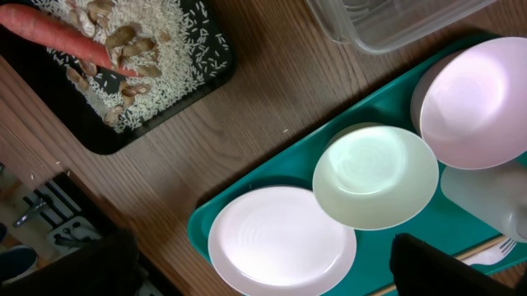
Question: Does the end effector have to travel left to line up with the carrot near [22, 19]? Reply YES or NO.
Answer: YES.

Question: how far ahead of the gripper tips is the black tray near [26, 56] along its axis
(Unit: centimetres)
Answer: 21.5 cm.

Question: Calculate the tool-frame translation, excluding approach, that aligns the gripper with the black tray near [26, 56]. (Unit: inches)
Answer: 9.6 in to the left / 1.5 in up.

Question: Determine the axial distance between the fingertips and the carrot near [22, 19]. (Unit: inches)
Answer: 7.9 in.

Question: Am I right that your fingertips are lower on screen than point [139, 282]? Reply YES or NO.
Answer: NO.

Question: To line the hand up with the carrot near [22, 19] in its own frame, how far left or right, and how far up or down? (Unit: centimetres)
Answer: 22.4 cm to the left / 7.2 cm up.

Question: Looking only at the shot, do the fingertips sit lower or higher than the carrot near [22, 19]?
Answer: Lower.

